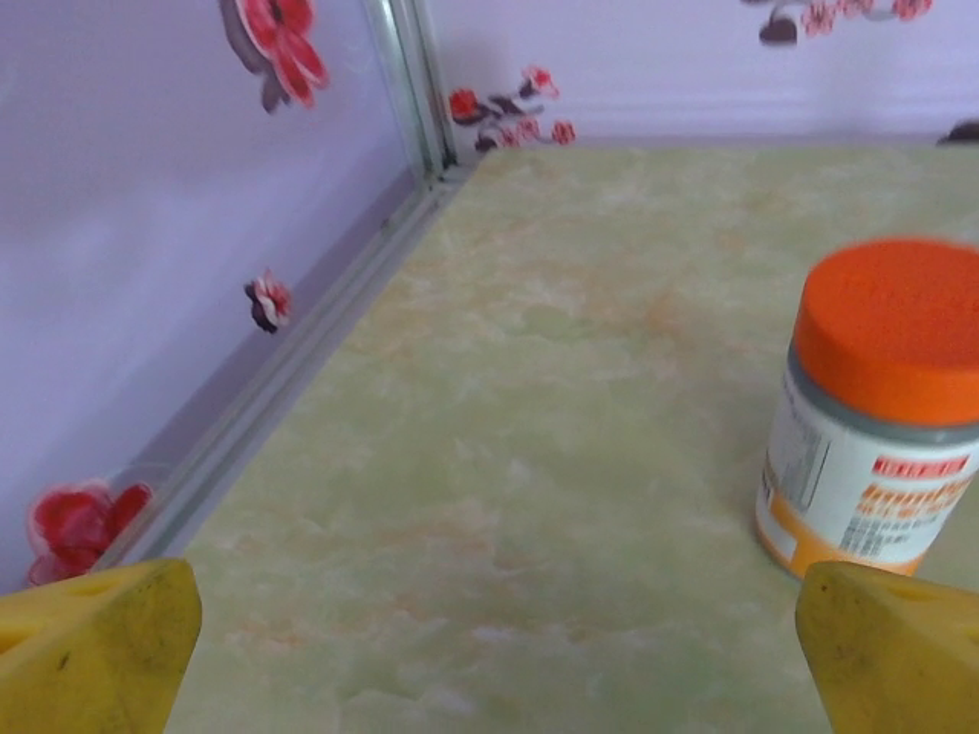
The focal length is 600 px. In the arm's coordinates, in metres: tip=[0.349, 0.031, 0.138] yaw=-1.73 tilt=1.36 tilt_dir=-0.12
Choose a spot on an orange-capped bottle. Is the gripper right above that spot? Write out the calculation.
Orange-capped bottle: pixel (872, 459)
Spot straight below the gripper: below the image
Offset right in the image ≈ 0.088 m
Offset up in the image ≈ 0.047 m
Image right, in the arm's axes = (cos(yaw), sin(yaw)) = (cos(-1.73), sin(-1.73)) = (-0.159, -0.987)
Image up, in the arm's axes = (-sin(yaw), cos(yaw)) = (0.987, -0.159)
Move = offset right * image right + offset up * image up = 0.088 * (-0.159, -0.987) + 0.047 * (0.987, -0.159) = (0.032, -0.094) m
Goal = tip + move = (0.349, 0.031) + (0.032, -0.094) = (0.381, -0.063) m
Length of the move = sqrt(0.032^2 + (-0.094)^2) = 0.099 m
Lined up (within 0.02 m)? 0.099 >= 0.02, so no
